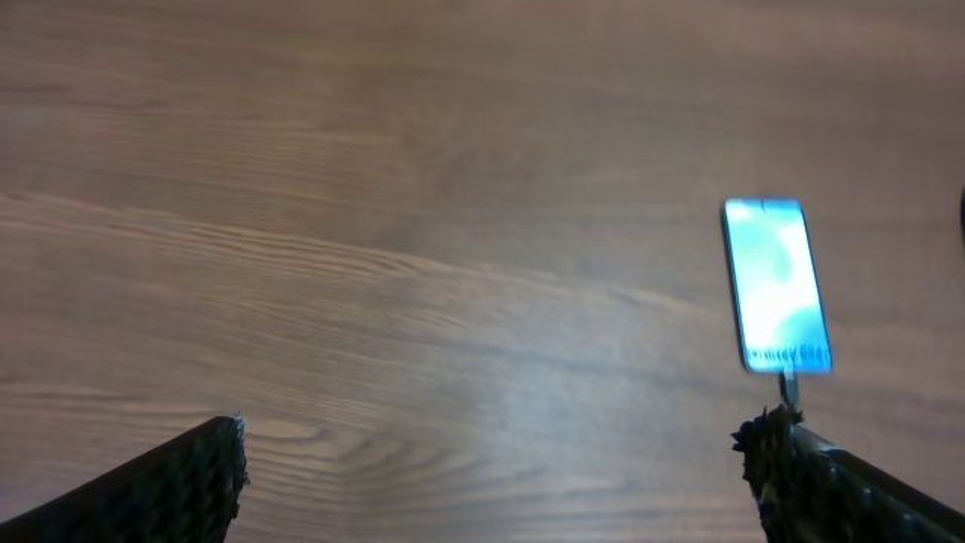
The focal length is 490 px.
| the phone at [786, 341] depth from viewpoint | 16.7 inches. |
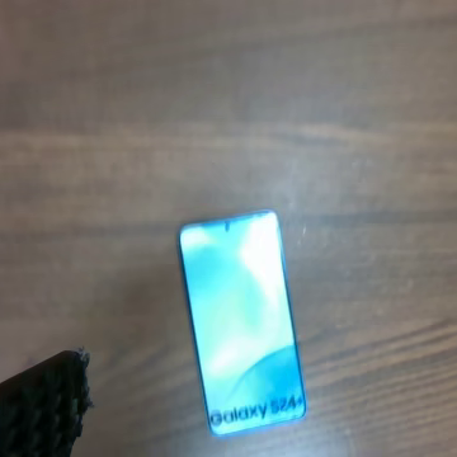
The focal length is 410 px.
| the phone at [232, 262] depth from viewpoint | 12.1 inches. |
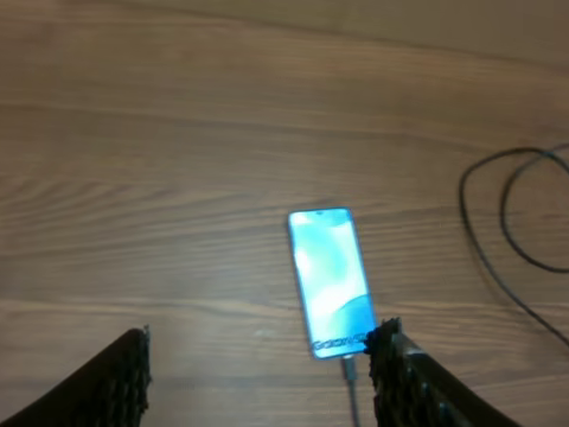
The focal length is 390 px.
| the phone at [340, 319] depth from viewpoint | 15.9 inches. |
